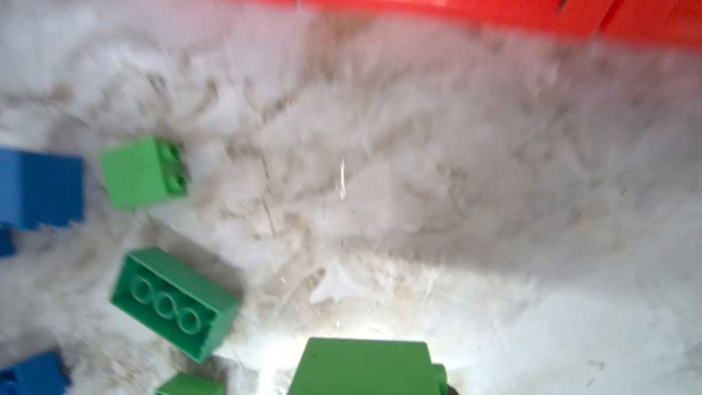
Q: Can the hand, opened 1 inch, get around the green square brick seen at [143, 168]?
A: no
